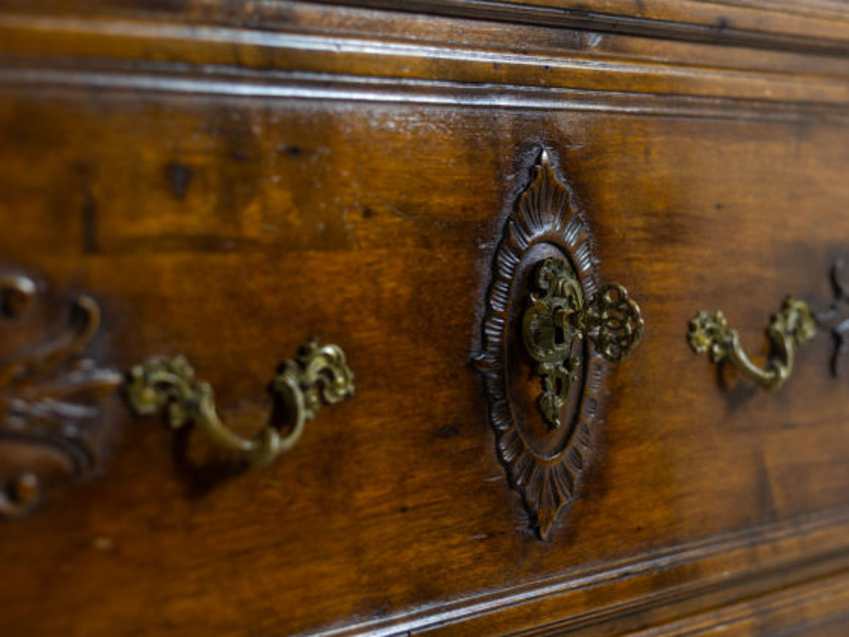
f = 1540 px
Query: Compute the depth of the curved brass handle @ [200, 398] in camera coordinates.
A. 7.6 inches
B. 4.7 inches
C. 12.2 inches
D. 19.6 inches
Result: D
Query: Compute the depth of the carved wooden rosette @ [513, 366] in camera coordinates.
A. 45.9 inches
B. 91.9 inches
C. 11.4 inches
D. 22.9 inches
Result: D
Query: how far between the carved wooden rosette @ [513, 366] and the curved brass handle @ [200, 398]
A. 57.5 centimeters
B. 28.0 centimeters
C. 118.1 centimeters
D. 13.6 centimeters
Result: D
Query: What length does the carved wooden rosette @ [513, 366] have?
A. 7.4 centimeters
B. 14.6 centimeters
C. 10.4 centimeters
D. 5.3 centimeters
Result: B
